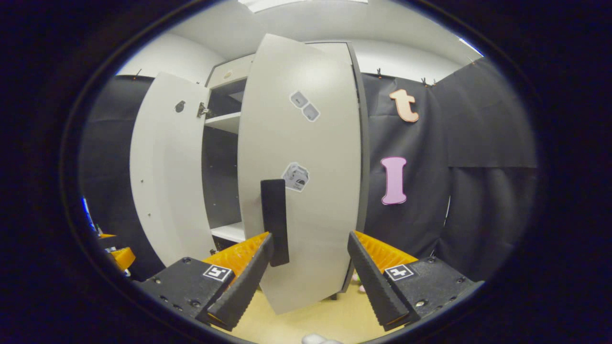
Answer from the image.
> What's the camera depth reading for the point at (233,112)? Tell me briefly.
Its depth is about 22.0 inches.
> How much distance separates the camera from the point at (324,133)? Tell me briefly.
11.0 inches, roughly.
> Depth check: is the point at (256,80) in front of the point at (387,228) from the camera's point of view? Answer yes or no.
yes
